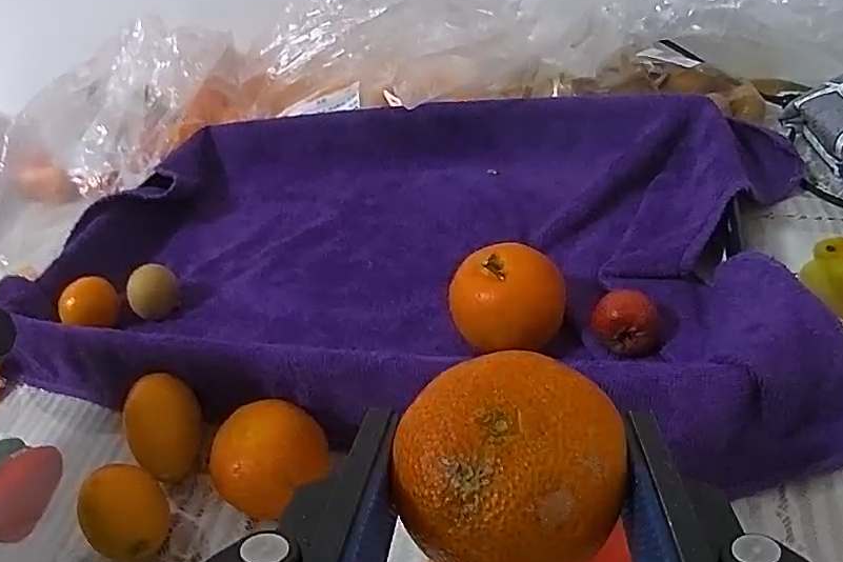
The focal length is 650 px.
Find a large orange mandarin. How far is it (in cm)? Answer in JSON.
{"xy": [510, 446], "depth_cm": 9.6}
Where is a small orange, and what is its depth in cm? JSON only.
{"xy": [505, 289], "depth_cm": 22.0}
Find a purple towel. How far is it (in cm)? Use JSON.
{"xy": [313, 242], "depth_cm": 32.0}
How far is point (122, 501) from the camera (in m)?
0.17
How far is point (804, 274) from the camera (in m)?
0.26
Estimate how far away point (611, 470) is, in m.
0.10
